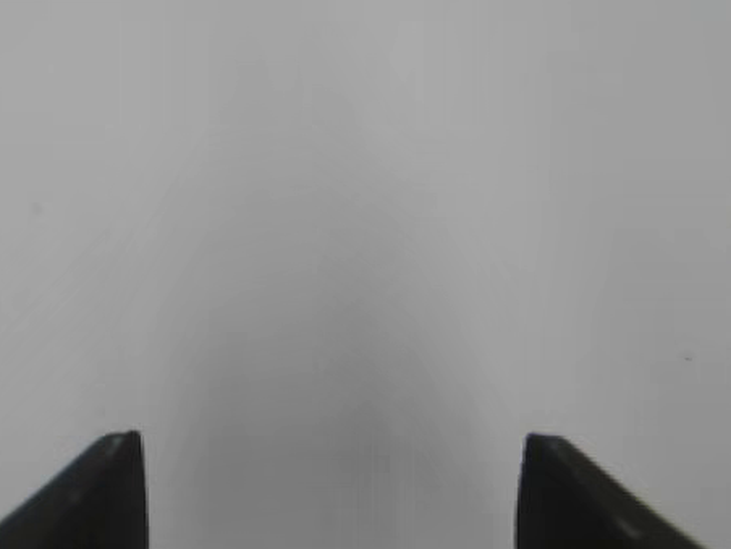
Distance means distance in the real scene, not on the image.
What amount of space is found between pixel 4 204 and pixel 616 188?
220 mm

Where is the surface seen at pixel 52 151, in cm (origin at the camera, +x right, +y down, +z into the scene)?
(-11.8, -4.6, 29.3)

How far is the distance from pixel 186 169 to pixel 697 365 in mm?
187

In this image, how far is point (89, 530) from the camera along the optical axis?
0.09m

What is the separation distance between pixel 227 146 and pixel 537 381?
0.14m

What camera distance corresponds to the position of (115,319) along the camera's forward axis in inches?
10.83

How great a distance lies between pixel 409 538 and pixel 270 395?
0.209 feet

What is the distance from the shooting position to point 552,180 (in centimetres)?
28.4

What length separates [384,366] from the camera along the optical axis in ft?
0.88

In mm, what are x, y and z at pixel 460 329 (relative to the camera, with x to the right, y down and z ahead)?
(32, 19, 270)

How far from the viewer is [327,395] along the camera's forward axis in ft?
0.87

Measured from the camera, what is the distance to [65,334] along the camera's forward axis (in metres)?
0.27

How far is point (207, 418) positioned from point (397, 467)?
0.07m

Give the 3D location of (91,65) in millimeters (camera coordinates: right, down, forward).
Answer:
(-106, -81, 303)

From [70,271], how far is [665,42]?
0.23m

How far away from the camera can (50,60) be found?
0.30m

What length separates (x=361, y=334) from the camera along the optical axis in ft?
0.89

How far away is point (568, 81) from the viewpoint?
0.29 metres
